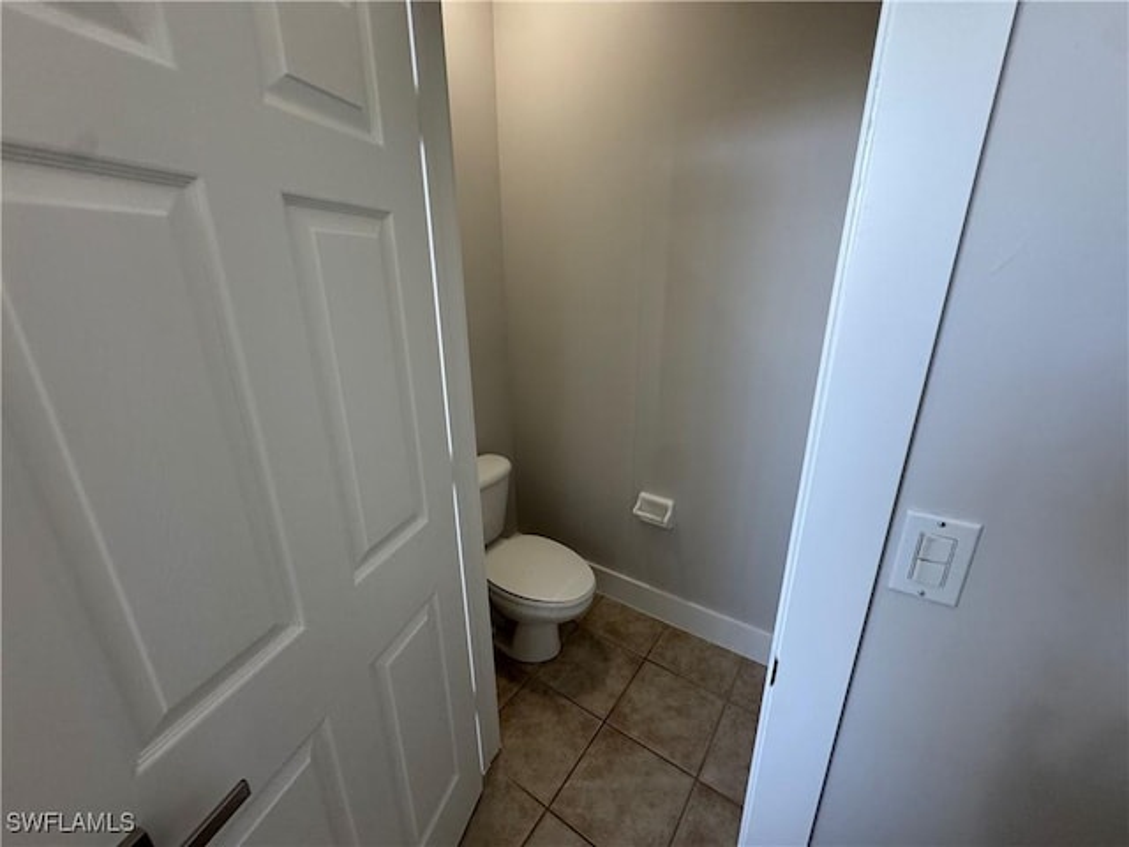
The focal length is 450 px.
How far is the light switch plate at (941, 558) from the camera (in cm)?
54.3
